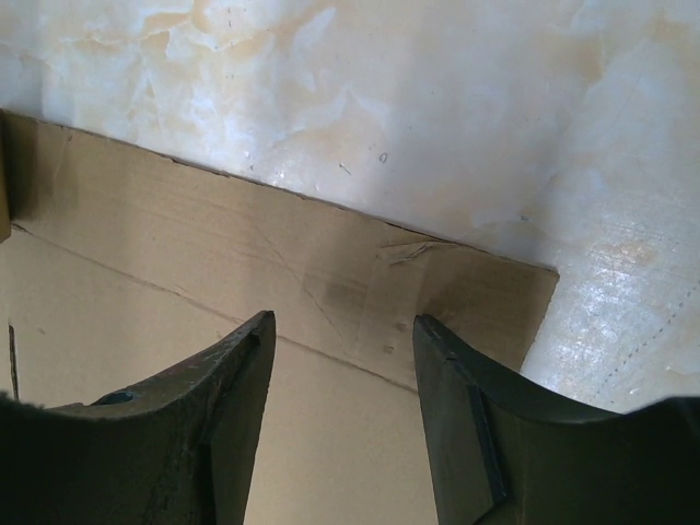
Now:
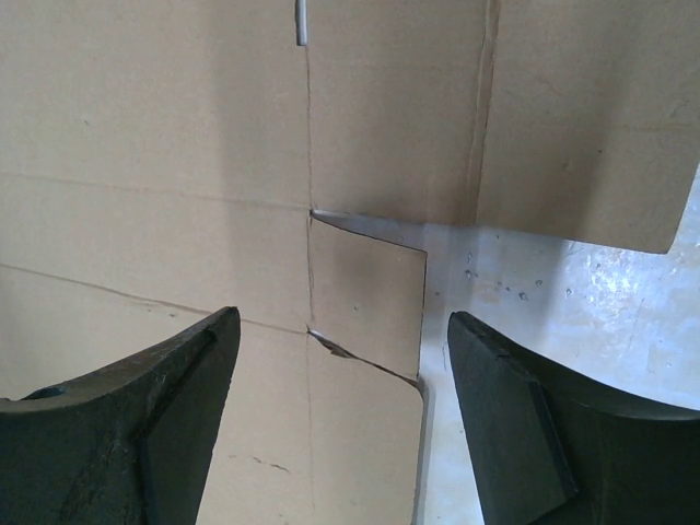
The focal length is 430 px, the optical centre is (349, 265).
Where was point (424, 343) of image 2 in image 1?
out of view
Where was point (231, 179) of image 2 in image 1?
out of view
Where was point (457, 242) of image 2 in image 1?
out of view
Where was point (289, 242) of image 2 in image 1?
out of view
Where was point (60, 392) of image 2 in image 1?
on the gripper
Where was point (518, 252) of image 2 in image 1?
out of view
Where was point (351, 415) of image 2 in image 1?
out of view
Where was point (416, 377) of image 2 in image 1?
out of view
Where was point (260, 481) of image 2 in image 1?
out of view
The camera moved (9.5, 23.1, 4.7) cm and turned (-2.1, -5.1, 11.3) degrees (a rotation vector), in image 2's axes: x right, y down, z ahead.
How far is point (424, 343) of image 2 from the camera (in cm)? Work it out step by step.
Match in image 1: out of view, so can't triangulate
Estimated depth ≈ 17.8 cm
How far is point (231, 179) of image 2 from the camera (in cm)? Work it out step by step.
Match in image 1: out of view, so can't triangulate
Estimated depth ≈ 18.2 cm
